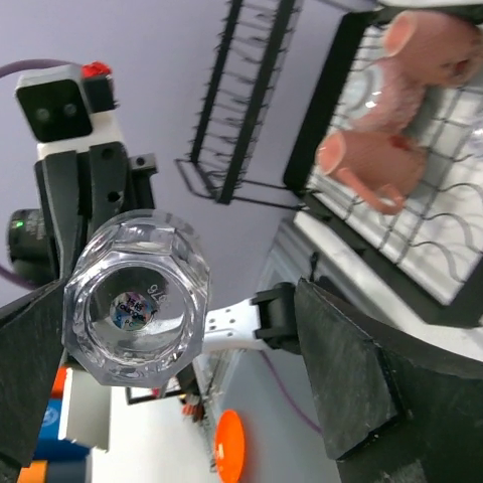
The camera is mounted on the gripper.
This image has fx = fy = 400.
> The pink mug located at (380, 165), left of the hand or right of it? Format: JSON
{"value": "right"}
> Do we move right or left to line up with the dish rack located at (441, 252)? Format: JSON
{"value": "right"}
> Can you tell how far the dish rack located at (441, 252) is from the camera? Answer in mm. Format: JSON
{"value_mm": 453}
